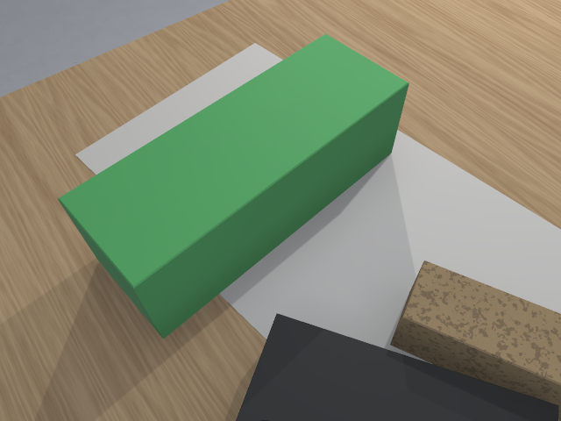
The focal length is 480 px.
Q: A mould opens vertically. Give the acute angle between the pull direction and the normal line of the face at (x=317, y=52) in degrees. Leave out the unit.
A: 0
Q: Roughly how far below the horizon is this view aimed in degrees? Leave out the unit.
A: 55
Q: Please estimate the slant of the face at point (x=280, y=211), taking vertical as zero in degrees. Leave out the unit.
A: 0
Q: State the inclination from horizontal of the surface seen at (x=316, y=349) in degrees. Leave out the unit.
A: 0
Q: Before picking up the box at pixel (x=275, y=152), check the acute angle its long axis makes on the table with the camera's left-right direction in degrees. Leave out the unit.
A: 43
